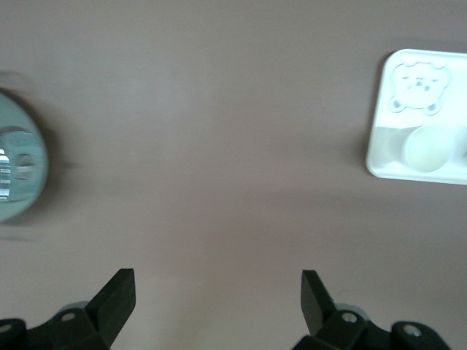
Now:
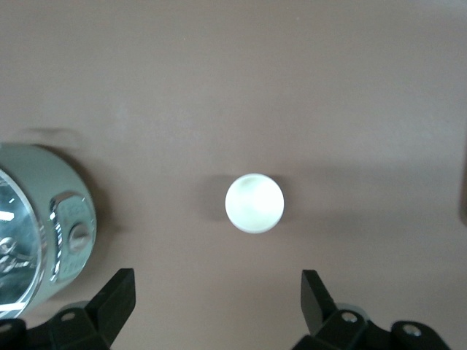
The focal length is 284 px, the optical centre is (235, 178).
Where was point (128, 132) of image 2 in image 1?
[73, 77]
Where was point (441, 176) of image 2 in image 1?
[348, 126]
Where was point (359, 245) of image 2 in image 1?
[275, 184]
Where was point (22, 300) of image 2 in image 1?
out of view
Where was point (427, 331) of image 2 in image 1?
on the gripper
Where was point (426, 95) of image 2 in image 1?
[337, 52]
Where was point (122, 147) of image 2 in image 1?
[68, 91]
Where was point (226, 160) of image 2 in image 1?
[160, 105]
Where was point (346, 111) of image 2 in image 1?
[266, 64]
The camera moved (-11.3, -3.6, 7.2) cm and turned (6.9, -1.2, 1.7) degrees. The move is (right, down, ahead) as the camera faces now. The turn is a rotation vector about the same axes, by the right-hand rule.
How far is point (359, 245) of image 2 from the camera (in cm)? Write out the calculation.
Same point in image 1: (275, 184)
Lens distortion: small
Without the rotation = (275, 184) rotated by (-6.9, 1.2, -1.7) degrees = (282, 217)
Shift in x = 282 - 359 = -77 px
Pixels from centre = 282 - 235 = 47 px
Depth = (focal length * move right - pixels from centre * move ahead) / shift = (284 * (-11.3) - 47 * 7.2) / (-77) = (-3209.2 - 338.4) / (-77) = -3547.6 / (-77) = 46.1 cm
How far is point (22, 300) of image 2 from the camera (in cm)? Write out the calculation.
Same point in image 1: out of view, so can't triangulate
Estimated depth ≈ 35.5 cm
